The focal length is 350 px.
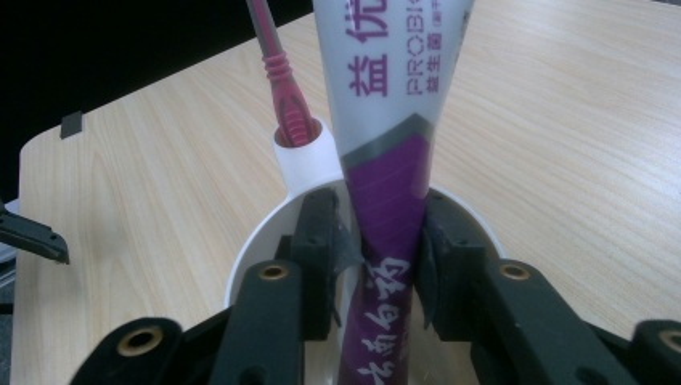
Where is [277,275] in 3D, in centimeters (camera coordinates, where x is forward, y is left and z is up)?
(6.9, 1.2, -1.6)

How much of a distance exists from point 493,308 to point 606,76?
1.018 feet

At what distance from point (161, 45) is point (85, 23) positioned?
0.08 meters

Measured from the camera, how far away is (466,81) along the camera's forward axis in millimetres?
307

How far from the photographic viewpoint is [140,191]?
27.9 cm

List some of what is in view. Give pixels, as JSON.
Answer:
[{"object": "toothpaste tube", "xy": [394, 121]}]

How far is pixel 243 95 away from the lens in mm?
350

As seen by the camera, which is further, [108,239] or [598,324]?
[108,239]

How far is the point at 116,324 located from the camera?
0.670 ft

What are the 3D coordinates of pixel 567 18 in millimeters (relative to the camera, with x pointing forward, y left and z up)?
(350, -230, 176)

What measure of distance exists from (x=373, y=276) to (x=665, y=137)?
0.26 m

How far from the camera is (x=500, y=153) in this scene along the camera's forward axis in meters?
0.24

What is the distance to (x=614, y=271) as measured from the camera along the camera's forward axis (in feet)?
0.58

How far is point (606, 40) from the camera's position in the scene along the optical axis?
314 mm

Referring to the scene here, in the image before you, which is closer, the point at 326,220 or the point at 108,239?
the point at 326,220

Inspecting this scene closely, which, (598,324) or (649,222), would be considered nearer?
(598,324)

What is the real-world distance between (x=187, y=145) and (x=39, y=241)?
0.442 ft

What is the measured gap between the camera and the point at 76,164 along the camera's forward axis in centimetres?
31.9
